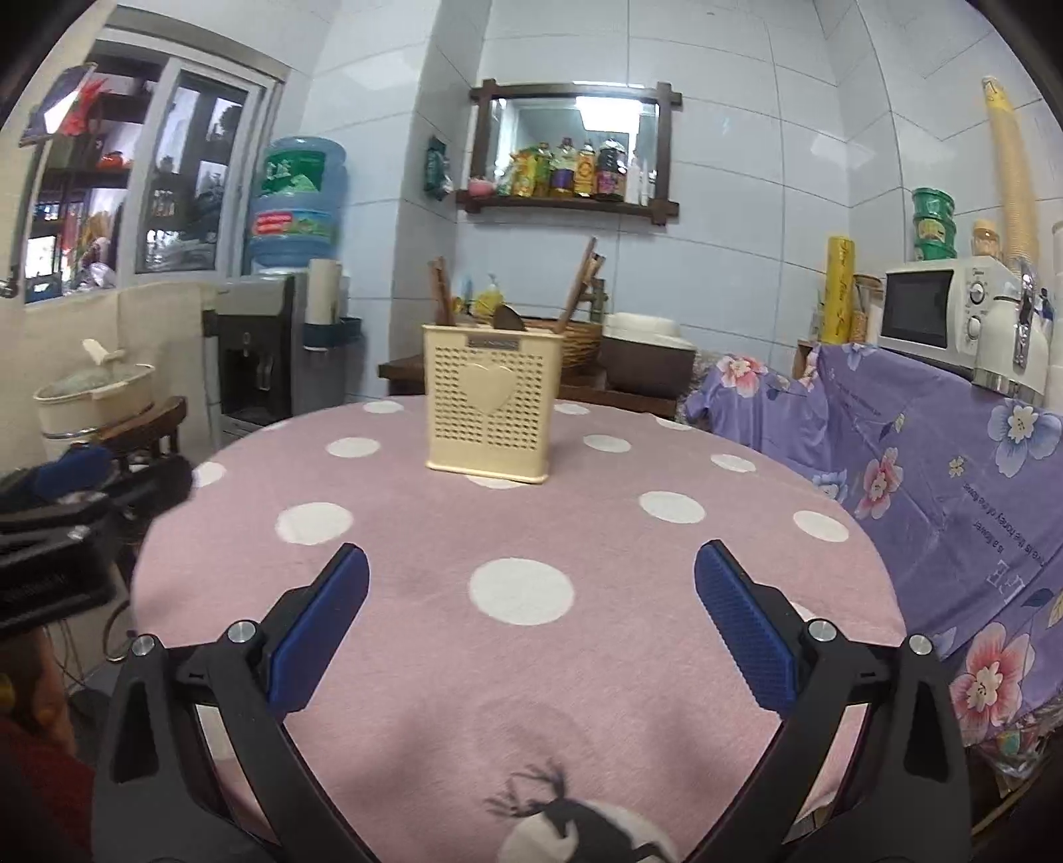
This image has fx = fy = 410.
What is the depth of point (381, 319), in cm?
110.0
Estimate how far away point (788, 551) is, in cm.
30.9
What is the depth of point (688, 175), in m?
1.141
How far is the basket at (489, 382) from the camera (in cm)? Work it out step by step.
Actual size ≈ 12.9 cm
Opposite edges: (427, 397), (551, 409)
Size in pixels = √((551 - 427)² + (409 - 397)²) = 125 px
Depth = focal length × actual size / size in pixels = 410 × 12.9 / 125 = 42.3 cm
